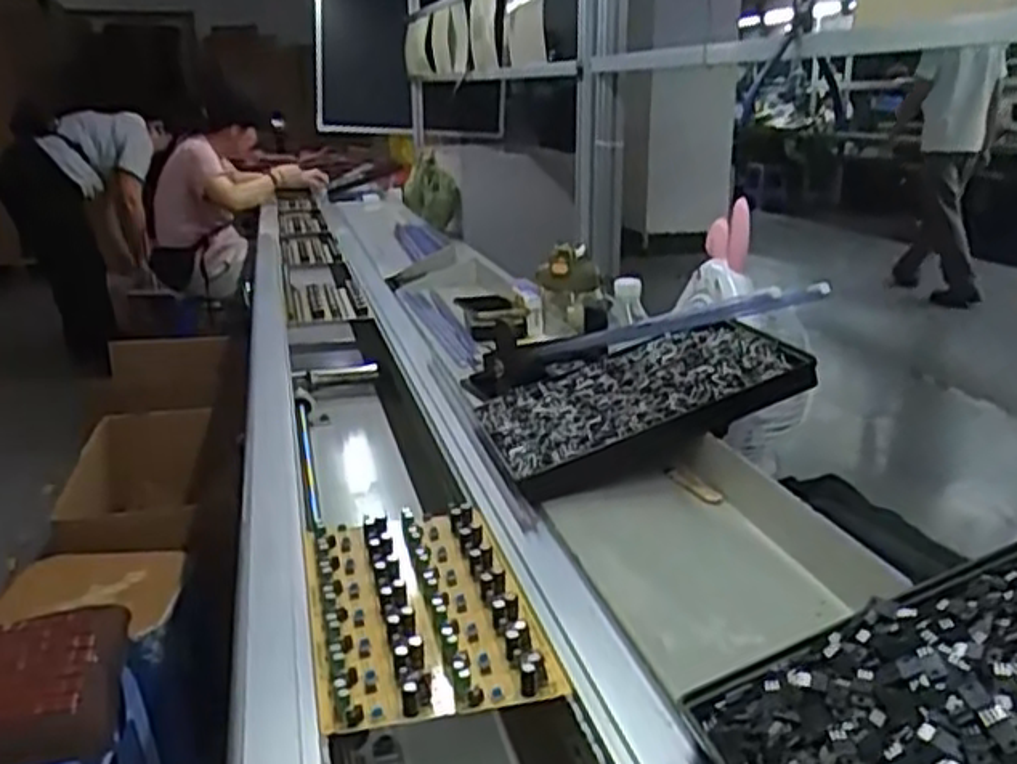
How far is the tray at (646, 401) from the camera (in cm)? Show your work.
Endpoints: (503, 468), (808, 353)
Actual size ≈ 30.8 cm
Size in pixels = √((808 − 503)² + (468 − 353)²) = 326 px
Focal length ≈ 940 px
Distance from the camera = focal length × actual size / size in pixels = 940 × 30.8 / 326 = 88.8 cm
